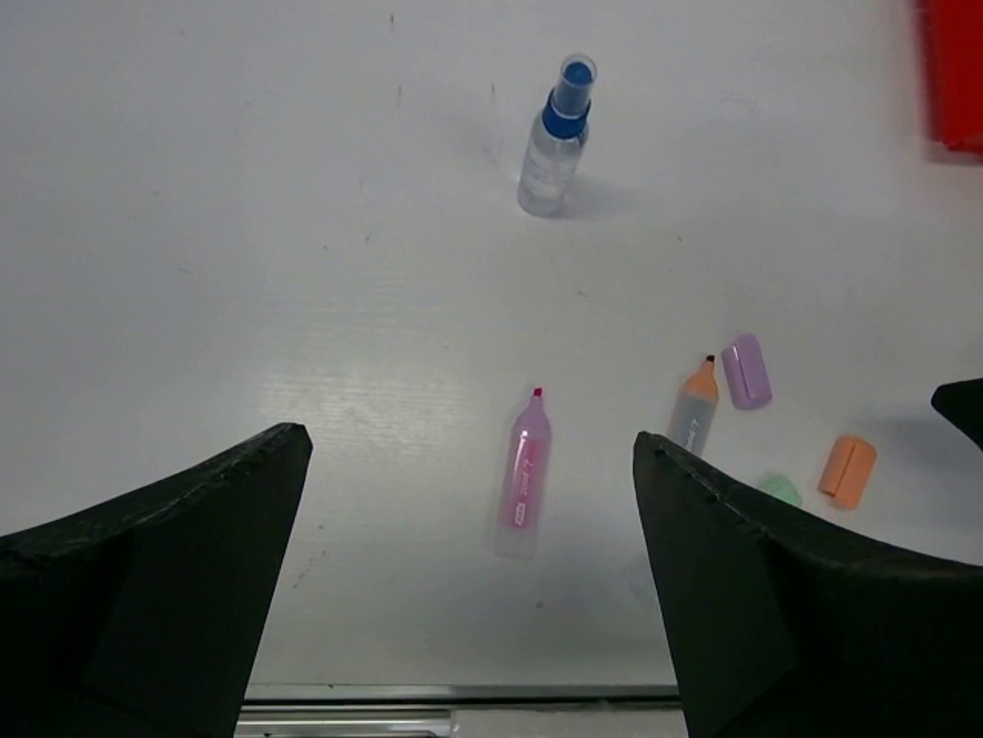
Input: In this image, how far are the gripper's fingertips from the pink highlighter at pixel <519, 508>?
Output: 225 mm
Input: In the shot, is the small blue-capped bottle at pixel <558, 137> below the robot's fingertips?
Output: no
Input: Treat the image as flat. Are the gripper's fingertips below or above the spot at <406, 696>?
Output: above
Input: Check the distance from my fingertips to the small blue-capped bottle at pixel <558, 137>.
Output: 217 mm
